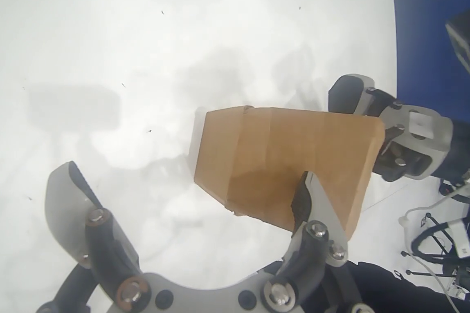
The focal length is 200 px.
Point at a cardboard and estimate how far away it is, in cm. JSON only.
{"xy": [254, 155], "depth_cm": 14.4}
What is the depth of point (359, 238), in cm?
160.9
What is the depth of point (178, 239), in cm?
22.7
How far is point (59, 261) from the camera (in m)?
0.182
